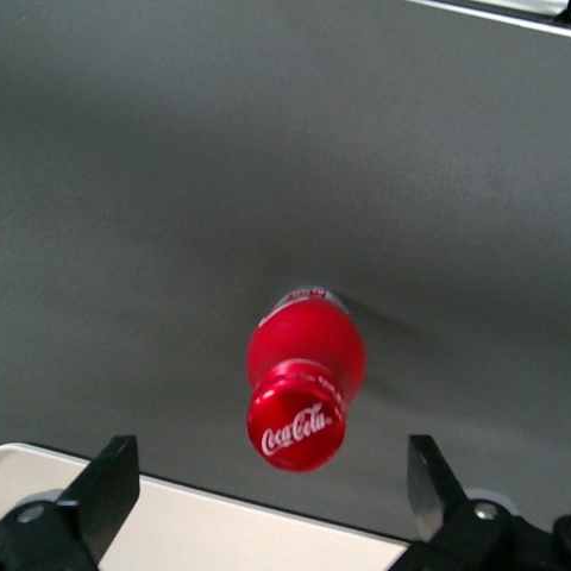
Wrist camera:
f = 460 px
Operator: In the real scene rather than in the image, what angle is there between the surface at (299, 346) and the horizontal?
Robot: About 75°
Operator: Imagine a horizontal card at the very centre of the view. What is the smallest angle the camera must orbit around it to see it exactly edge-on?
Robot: About 85°
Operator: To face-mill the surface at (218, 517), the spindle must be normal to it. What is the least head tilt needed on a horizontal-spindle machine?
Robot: About 89°
